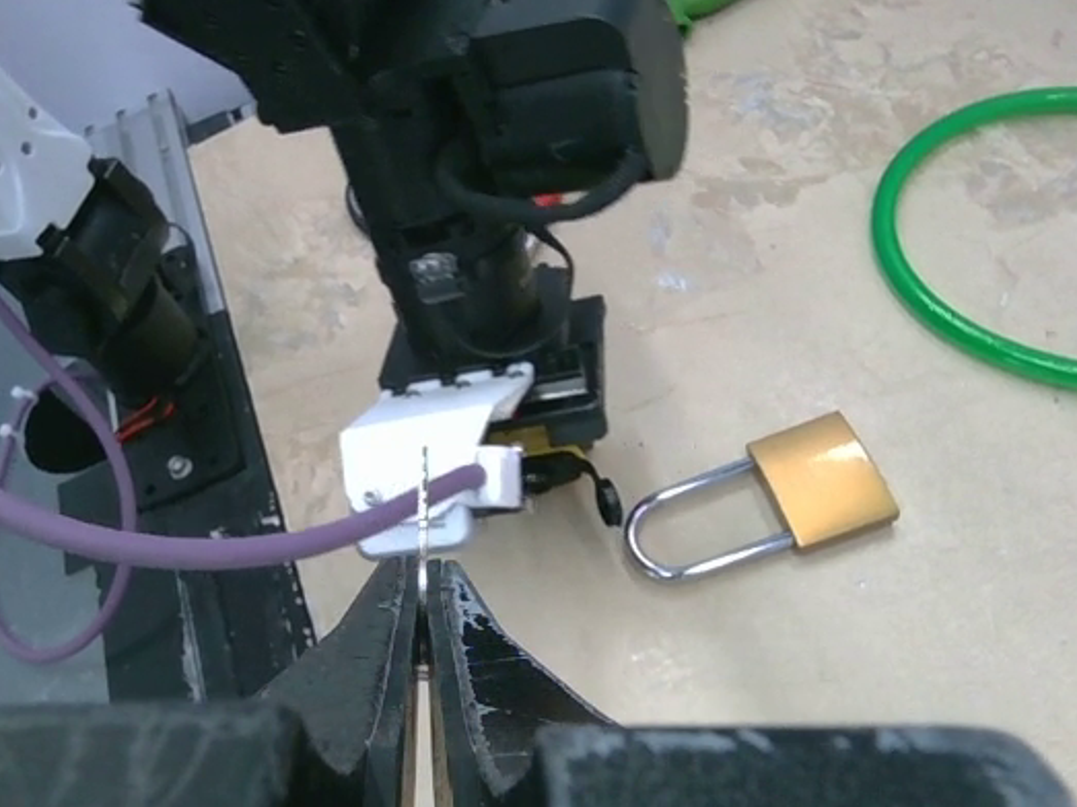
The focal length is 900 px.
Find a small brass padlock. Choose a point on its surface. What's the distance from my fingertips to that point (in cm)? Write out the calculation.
Where the fingertips would meet: at (425, 586), depth ≈ 14.8 cm
Small brass padlock: at (810, 462), depth ≈ 40.1 cm
Ahead = object depth − fingertip depth = 40.1 − 14.8 = 25.3 cm
Right of the fingertips ≈ 17.0 cm
Down from the fingertips ≈ -1.1 cm
Total distance = √(ahead² + right² + down²) = √(25.3² + 17.0² + (-1.1)²) = 30.5 cm
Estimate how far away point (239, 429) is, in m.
0.53
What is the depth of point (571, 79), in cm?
25.7
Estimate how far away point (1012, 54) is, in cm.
51.0
